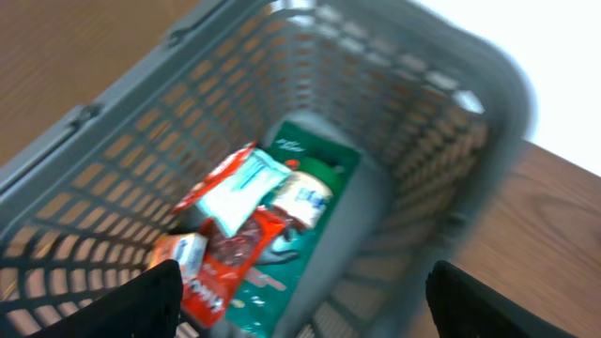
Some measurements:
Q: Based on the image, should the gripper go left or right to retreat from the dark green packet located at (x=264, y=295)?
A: right
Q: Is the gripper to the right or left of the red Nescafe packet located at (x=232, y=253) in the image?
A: right
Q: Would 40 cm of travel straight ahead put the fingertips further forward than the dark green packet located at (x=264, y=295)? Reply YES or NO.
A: YES
